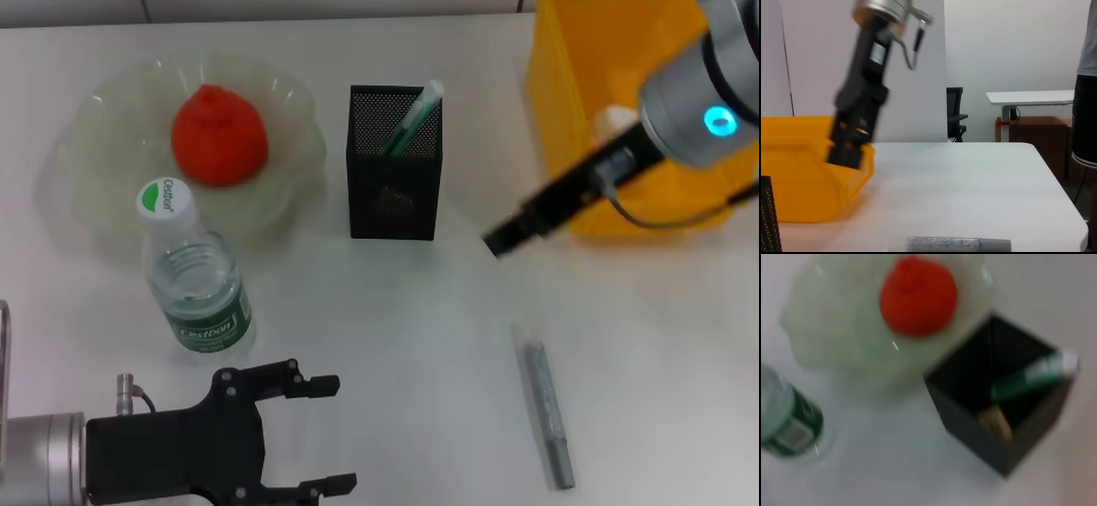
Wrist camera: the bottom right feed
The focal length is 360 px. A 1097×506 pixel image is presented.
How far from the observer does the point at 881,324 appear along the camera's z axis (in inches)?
15.17

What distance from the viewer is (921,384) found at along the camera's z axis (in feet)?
1.151

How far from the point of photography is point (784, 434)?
27.0cm

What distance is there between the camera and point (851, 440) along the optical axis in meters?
0.336

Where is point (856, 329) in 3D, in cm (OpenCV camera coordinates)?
(-7.9, -5.5, 38.9)

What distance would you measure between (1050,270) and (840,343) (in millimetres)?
238

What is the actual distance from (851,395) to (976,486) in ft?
0.501

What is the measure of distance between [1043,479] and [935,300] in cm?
18.8

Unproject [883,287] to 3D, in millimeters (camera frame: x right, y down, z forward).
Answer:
(-45, -93, 359)

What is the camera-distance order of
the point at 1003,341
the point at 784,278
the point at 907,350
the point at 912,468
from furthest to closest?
the point at 784,278 > the point at 907,350 > the point at 912,468 > the point at 1003,341

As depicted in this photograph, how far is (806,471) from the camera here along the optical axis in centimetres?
33.0

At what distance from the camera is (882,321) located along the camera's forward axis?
0.386 meters

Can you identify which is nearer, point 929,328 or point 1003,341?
point 1003,341

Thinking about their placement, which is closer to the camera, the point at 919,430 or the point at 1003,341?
the point at 1003,341

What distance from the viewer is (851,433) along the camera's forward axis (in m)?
0.340

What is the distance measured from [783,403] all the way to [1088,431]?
24.2cm

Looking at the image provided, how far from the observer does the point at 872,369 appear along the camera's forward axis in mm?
369

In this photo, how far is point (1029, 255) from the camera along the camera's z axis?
402 millimetres

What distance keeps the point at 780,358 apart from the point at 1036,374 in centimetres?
28.8

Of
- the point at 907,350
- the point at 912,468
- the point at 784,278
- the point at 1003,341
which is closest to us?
the point at 1003,341

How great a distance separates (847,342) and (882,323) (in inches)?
1.70

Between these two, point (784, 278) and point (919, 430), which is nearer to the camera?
point (919, 430)

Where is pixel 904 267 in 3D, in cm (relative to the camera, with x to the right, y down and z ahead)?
(-2.3, -10.5, 33.6)
